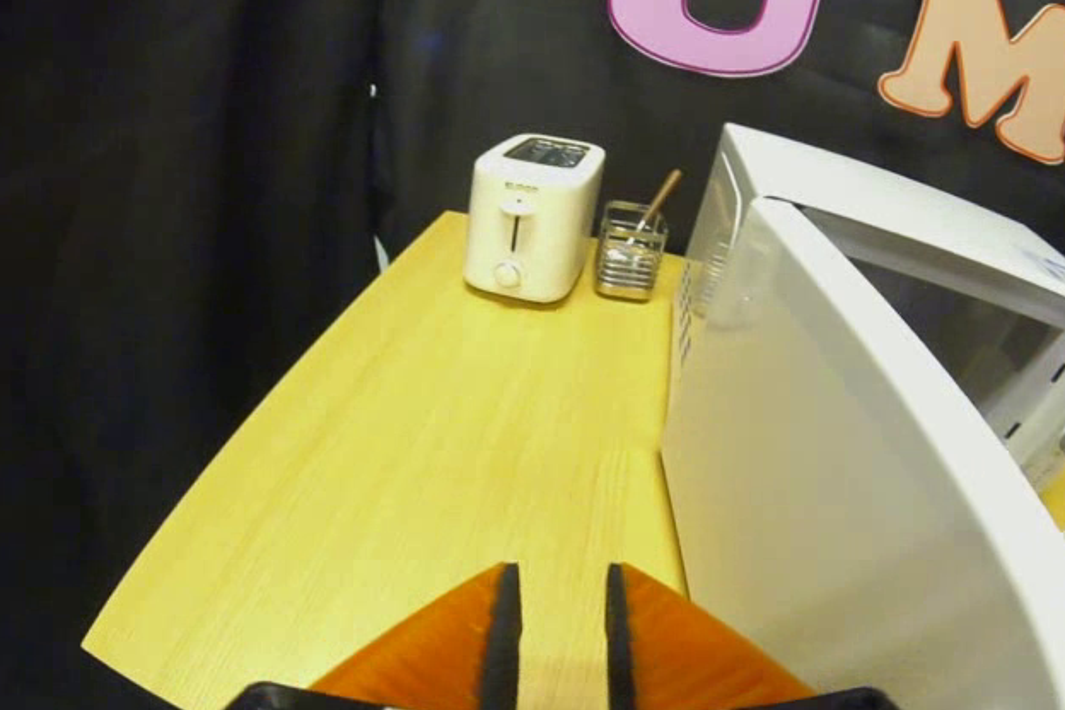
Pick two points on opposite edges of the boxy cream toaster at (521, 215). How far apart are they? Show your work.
Real size ≈ 12.9 cm
Opposite edges: (470, 207), (592, 227)
Apparent size = √((592 − 470)² + (227 − 207)²) = 124 px
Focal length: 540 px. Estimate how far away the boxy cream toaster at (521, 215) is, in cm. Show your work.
Depth = focal length × real size / apparent size = 540 × 12.9 / 124 = 56.2 cm
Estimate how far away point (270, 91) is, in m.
0.498
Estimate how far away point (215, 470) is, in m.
0.317
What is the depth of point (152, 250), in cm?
40.2
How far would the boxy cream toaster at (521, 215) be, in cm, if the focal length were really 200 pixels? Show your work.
Depth = focal length × real size / apparent size = 200 × 12.9 / 124 = 20.8 cm
